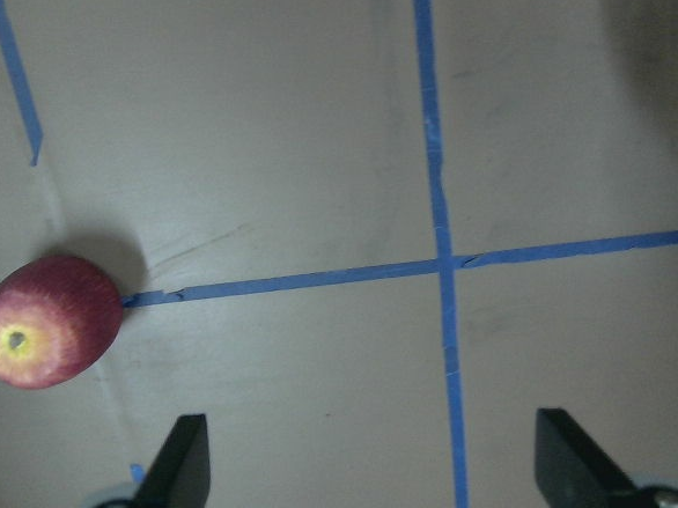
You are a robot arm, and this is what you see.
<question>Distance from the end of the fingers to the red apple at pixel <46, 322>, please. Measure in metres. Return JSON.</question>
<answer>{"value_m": 0.222}</answer>
